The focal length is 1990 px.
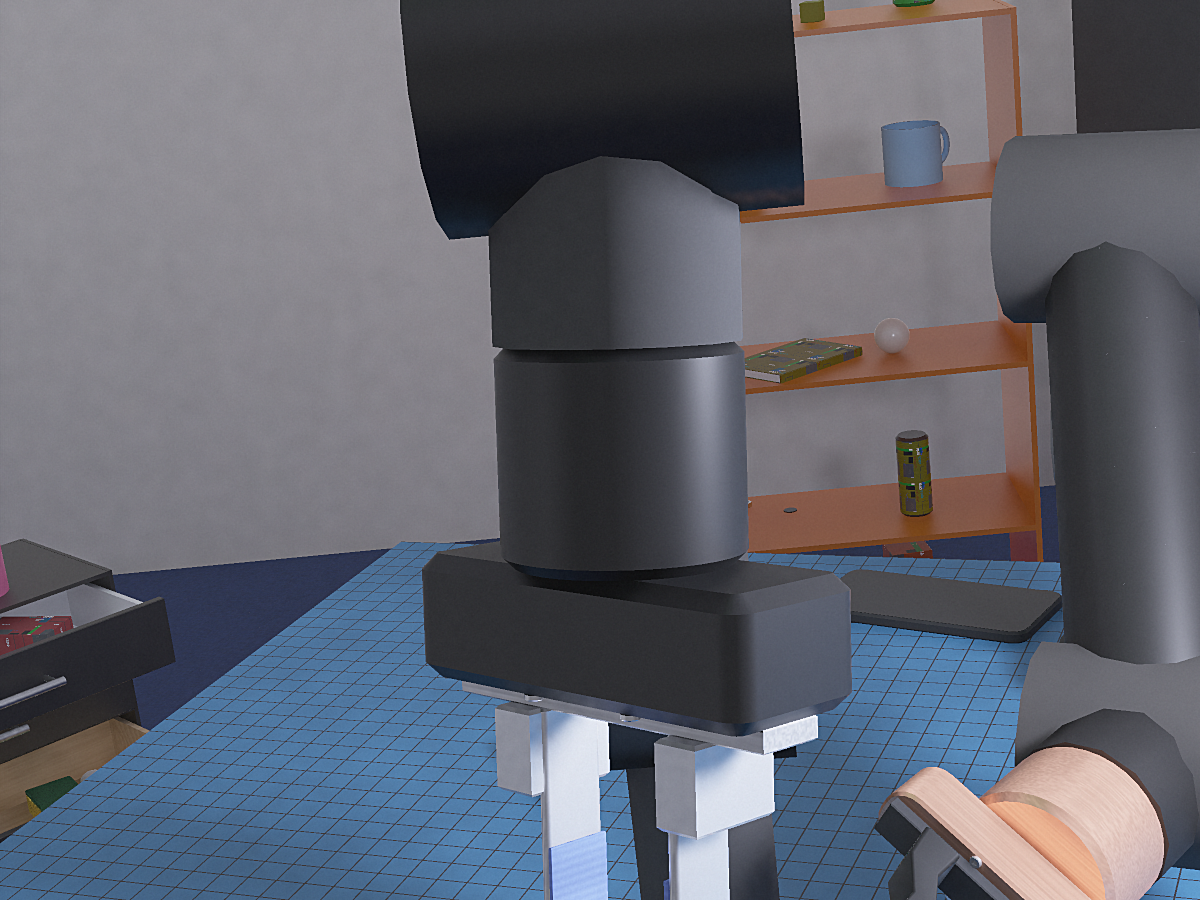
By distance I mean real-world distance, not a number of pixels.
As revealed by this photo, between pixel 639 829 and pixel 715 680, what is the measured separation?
430 millimetres

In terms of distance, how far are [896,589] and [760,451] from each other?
2790 mm

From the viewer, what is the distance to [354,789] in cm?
118.3

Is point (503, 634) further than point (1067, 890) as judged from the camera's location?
No

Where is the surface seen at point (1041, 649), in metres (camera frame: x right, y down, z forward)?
(0.199, 0.090, 0.900)

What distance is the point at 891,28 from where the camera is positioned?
3.901m

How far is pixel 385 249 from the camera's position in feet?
13.304

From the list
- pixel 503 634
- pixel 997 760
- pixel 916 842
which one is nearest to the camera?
pixel 503 634

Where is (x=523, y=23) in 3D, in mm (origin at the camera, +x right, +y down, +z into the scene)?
(-17, -96, 449)

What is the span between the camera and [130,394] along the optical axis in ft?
13.642

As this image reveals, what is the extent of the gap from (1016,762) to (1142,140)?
1.053ft

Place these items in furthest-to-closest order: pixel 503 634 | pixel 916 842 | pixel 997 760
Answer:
pixel 997 760, pixel 916 842, pixel 503 634

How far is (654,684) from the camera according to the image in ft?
1.525

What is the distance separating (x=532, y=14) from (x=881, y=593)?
0.963m

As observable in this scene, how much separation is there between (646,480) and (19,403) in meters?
3.902

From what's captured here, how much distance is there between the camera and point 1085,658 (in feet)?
2.903

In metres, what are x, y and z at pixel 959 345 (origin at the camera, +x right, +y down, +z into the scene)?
(0.577, -0.168, 3.201)

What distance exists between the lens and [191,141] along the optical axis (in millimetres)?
4002

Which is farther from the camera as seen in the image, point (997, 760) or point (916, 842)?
point (997, 760)

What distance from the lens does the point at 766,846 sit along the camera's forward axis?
866 mm

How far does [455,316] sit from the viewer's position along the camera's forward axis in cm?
409.2

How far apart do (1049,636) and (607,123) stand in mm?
903

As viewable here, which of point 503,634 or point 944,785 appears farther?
point 944,785
